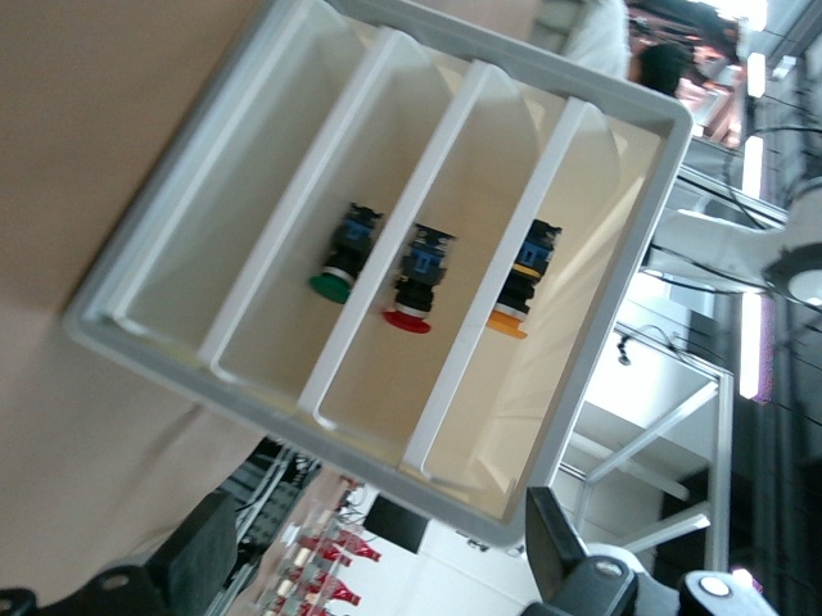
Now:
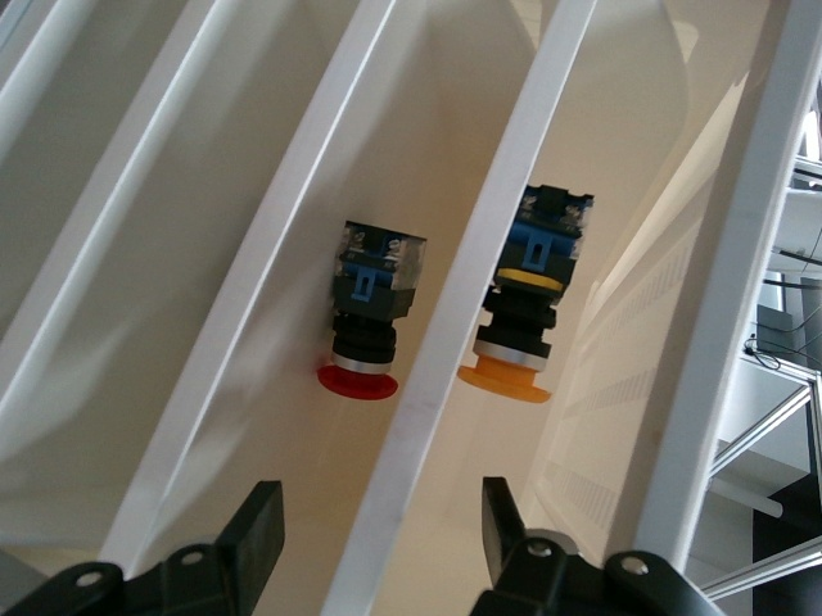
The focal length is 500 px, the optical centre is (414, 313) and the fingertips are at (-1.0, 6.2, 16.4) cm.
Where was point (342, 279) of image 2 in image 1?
[408, 258]
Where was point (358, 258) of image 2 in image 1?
[421, 247]
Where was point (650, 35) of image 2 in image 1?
[602, 142]
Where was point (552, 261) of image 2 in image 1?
[536, 261]
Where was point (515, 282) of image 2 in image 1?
[516, 271]
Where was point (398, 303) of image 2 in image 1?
[438, 276]
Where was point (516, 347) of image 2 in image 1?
[512, 306]
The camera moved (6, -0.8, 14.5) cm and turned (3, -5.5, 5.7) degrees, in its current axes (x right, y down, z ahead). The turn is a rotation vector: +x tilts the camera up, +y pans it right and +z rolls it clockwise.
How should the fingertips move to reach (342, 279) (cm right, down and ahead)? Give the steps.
Match in image 1: (408, 258)
Lens distortion: small
With the camera's turn undone = (408, 258) rotated by (-3, 5.5, -5.7) degrees = (452, 283)
Shift in x = 452 − 342 = 110 px
Pixels from centre = 452 − 414 = 38 px
Depth = (focal length × move right − pixels from centre × move ahead) / shift = (500 × 6 − 38 × 14.5) / 110 = (3000 − 551) / 110 = 2449 / 110 = 22.3 cm
Right of the camera = (x − centre x) × depth / focal length = (342 − 414) × 22.3 / 500 = -3.2 cm
Down from the camera = (y − centre y) × depth / focal length = (279 − 313) × 22.3 / 500 = -1.5 cm
Offset = (right, down, depth) − fingertips = (-3.2, -1.5, 22.3) − (-1.0, 6.2, 16.4) = (-2.2, -7.7, 5.9) cm
Between the fingers? no
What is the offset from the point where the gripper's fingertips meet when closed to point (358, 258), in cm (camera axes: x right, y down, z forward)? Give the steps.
Match in image 1: (421, 247)
Lens distortion: small
With the camera's turn undone = (421, 247) rotated by (-3, 5.5, -5.7) degrees = (464, 270)
Shift in x = 464 − 358 = 106 px
Pixels from centre = 464 − 414 = 50 px
Depth = (focal length × move right − pixels from centre × move ahead) / shift = (500 × 6 − 50 × 14.5) / 106 = (3000 − 725) / 106 = 2275 / 106 = 21.5 cm
Right of the camera = (x − centre x) × depth / focal length = (358 − 414) × 21.5 / 500 = -2.4 cm
Down from the camera = (y − centre y) × depth / focal length = (258 − 313) × 21.5 / 500 = -2.4 cm
Offset = (right, down, depth) − fingertips = (-2.4, -2.4, 21.5) − (-1.0, 6.2, 16.4) = (-1.4, -8.6, 5.1) cm
Between the fingers? no
